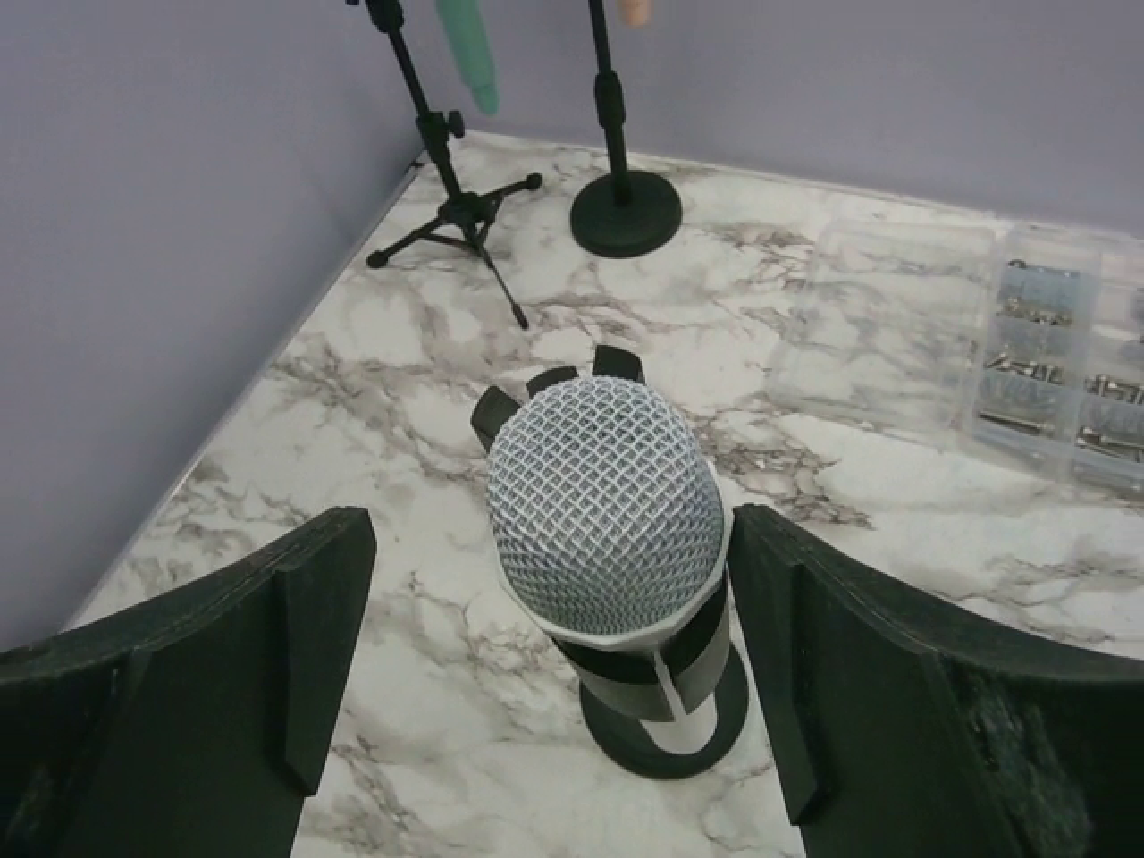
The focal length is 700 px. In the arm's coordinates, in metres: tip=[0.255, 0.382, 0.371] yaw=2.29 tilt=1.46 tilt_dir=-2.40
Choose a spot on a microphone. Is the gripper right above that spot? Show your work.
Microphone: pixel (610, 517)
Going straight down, the gripper lands at: (548, 525)
Error right in the picture ~ 0.016 m
Error up in the picture ~ -0.010 m
Picture right, in the arm's axes = (cos(yaw), sin(yaw)) = (cos(2.29), sin(2.29)) = (-0.659, 0.752)
Picture up, in the arm's axes = (-sin(yaw), cos(yaw)) = (-0.752, -0.659)
Move = error right * picture right + error up * picture up = 0.016 * (-0.659, 0.752) + (-0.010) * (-0.752, -0.659) = (-0.003, 0.019) m
Goal = tip + move = (0.255, 0.382) + (-0.003, 0.019) = (0.252, 0.401) m
Length of the move = sqrt((-0.003)**2 + 0.019**2) = 0.019 m
Lined up (within 0.02 m)? 0.019 < 0.02, so yes
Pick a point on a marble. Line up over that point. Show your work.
Marble: pixel (462, 755)
Going straight down, the gripper lands at: (548, 525)
Error right in the picture ~ -0.134 m
Error up in the picture ~ 0.012 m (measured parallel to the ground, though from here the point appears below the landing spot)
Picture right, in the arm's axes = (cos(yaw), sin(yaw)) = (cos(2.29), sin(2.29)) = (-0.659, 0.752)
Picture up, in the arm's axes = (-sin(yaw), cos(yaw)) = (-0.752, -0.659)
Move = error right * picture right + error up * picture up = -0.134 * (-0.659, 0.752) + 0.012 * (-0.752, -0.659) = (0.079, -0.109) m
Goal = tip + move = (0.255, 0.382) + (0.079, -0.109) = (0.334, 0.273) m
Length of the move = sqrt(0.079**2 + (-0.109)**2) = 0.135 m
Lined up before the move (within 0.02 m)? 0.135 >= 0.02, so no
